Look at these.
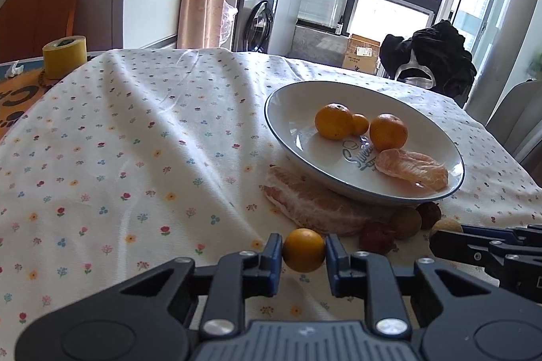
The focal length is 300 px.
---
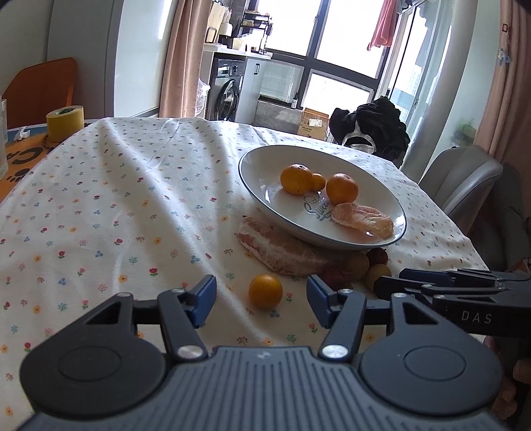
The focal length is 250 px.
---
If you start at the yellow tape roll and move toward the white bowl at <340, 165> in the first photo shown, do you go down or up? down
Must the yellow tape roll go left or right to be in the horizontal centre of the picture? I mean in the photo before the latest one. right
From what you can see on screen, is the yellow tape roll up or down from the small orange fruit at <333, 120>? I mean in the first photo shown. up
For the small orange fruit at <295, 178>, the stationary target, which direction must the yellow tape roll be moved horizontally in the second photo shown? right
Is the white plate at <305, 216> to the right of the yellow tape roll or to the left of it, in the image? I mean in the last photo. right
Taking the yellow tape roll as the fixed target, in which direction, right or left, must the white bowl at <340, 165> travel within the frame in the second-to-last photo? left
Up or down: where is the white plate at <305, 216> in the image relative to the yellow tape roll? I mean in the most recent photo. down
